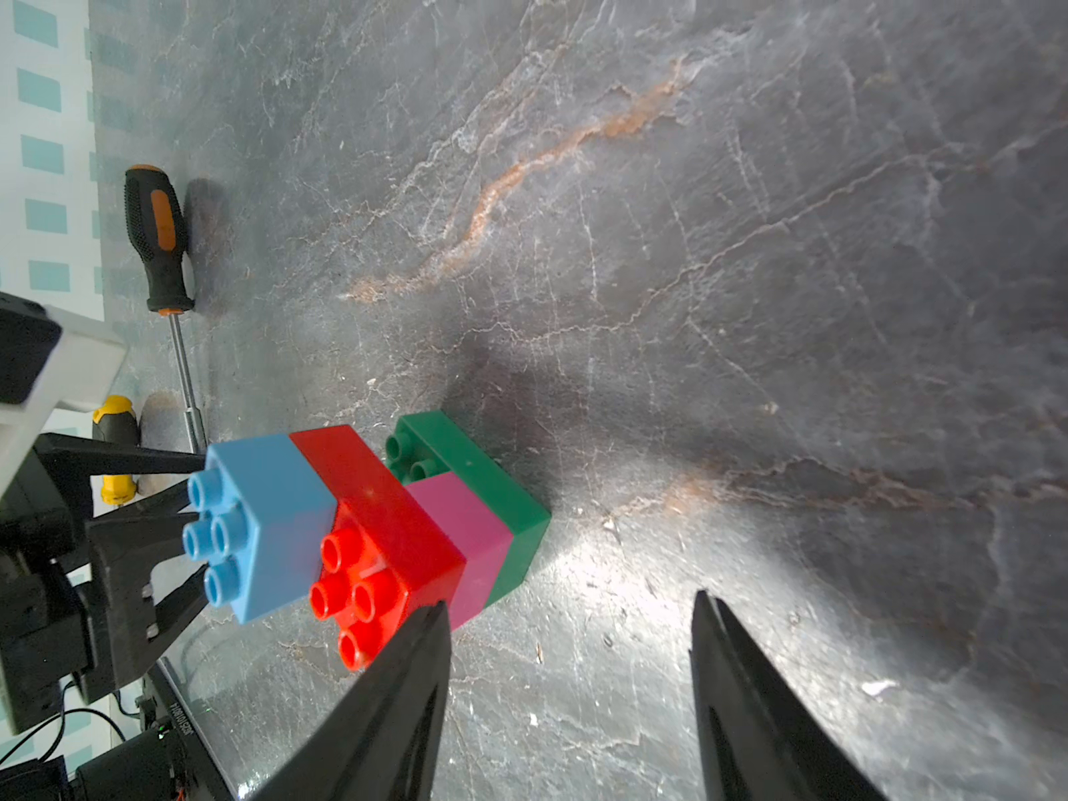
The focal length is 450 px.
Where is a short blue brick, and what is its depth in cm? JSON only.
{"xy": [261, 498], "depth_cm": 11.0}
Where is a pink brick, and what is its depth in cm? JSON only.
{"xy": [462, 515], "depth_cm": 13.3}
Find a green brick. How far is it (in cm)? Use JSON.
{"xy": [426, 448], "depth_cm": 15.7}
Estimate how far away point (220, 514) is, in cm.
11.6
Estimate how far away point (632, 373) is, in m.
0.13
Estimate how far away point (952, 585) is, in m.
0.09
